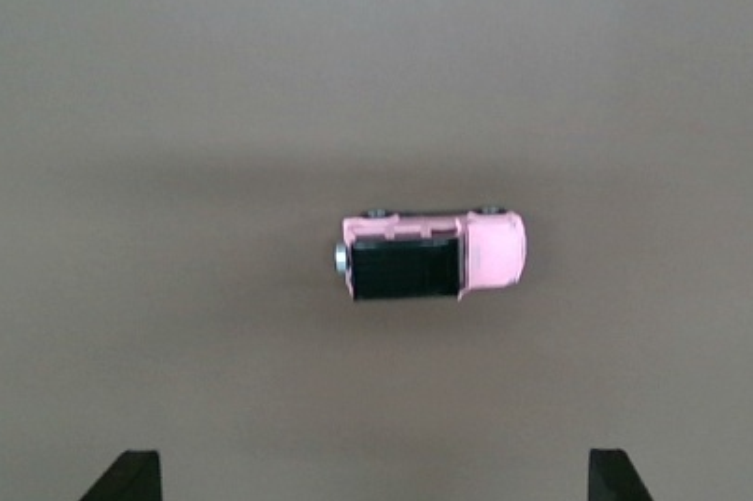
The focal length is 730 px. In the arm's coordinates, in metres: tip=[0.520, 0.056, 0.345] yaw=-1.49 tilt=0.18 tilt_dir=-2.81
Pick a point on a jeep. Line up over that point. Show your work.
Jeep: pixel (432, 257)
Spot straight below the gripper: (384, 146)
Offset right in the picture ≈ 0.030 m
Offset up in the picture ≈ -0.064 m
Picture right, in the arm's axes = (cos(yaw), sin(yaw)) = (cos(-1.49), sin(-1.49)) = (0.081, -0.997)
Picture up, in the arm's axes = (-sin(yaw), cos(yaw)) = (0.997, 0.081)
Move = offset right × picture right + offset up × picture up = 0.030 × (0.081, -0.997) + (-0.064) × (0.997, 0.081) = (-0.061, -0.035) m
Target = tip + move = (0.520, 0.056) + (-0.061, -0.035) = (0.459, 0.021) m
Distance to move = √((-0.061)² + (-0.035)²) = 0.070 m
Already lined up (within 0.02 m)? 0.070 ≥ 0.02, so no
